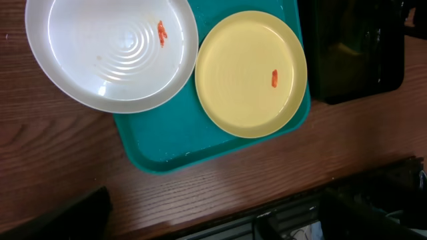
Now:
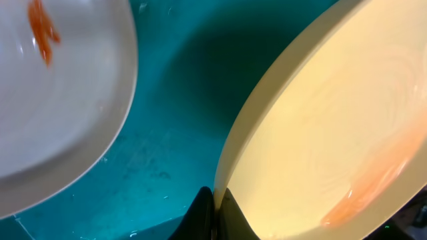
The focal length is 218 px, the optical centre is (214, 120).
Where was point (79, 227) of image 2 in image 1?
[160, 143]
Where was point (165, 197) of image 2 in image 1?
[207, 129]
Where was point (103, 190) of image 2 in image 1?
[174, 118]
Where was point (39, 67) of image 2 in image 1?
[156, 47]
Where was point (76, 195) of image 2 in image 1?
[161, 120]
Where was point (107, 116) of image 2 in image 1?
[181, 69]
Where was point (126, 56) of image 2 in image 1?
[191, 40]
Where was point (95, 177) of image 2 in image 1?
[171, 109]
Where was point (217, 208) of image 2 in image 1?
on the gripper
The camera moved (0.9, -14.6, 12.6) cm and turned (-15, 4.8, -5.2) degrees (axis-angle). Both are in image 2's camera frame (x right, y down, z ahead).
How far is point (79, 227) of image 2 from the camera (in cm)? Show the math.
Match in image 1: (160, 143)
Lens distortion: small
With the camera's turn undone = (160, 143) rotated by (15, -4.8, 5.2) degrees = (140, 79)
Parallax in y = 79 − 227 = -148 px
Pixels from centre = 79 − 120 = -41 px
Depth = (focal length × move down − pixels from centre × move ahead) / parallax = (218 × (-14.6) − (-41) × 12.6) / (-148) = (-3182.8 − (-516.6)) / (-148) = -2666.2 / (-148) = 18.0 cm
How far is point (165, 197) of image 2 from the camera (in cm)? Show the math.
Match in image 1: (207, 129)
Lens distortion: small
With the camera's turn undone = (207, 129) rotated by (15, -4.8, 5.2) degrees = (190, 69)
Parallax in y = 69 − 197 = -128 px
Pixels from centre = 69 − 120 = -51 px
Depth = (focal length × move down − pixels from centre × move ahead) / parallax = (218 × (-14.6) − (-51) × 12.6) / (-128) = (-3182.8 − (-642.6)) / (-128) = -2540.2 / (-128) = 19.8 cm
